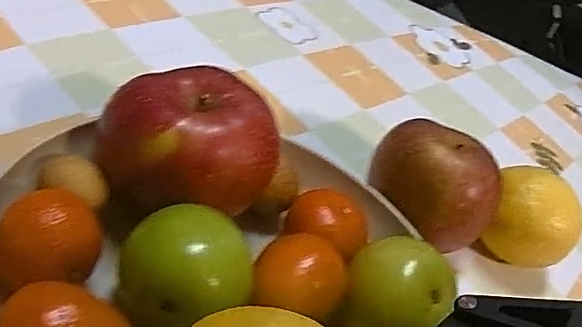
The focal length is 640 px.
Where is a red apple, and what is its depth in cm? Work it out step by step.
Pixel: (183, 135)
Edge pixels: (97, 128), (279, 146)
Size in the image = sqrt((279 - 97)^2 + (146 - 128)^2) = 183 px
Real size ≈ 6.6 cm
Distance = focal length * real size / size in the image = 640 * 6.6 / 183 = 23.1 cm
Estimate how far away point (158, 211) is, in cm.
22.7
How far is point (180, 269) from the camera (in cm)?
19.3
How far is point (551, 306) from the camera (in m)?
0.207
